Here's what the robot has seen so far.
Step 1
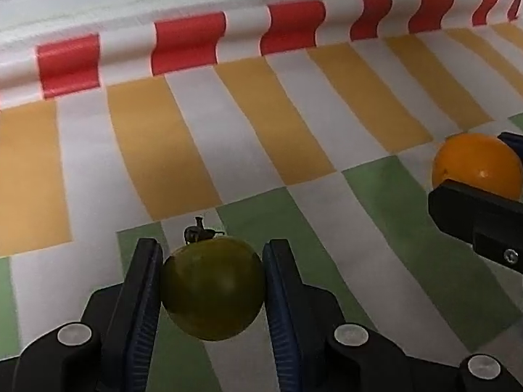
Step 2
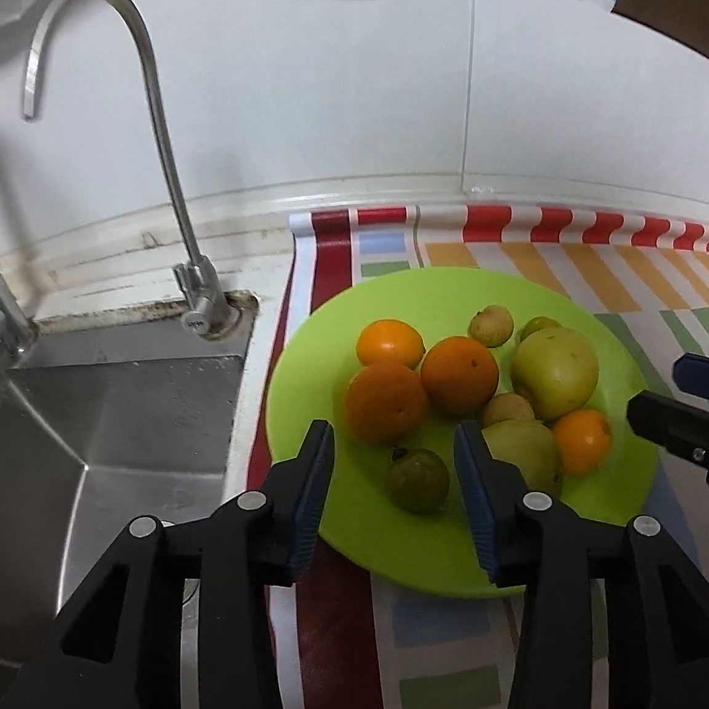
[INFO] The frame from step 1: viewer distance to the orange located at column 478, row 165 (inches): 5.3
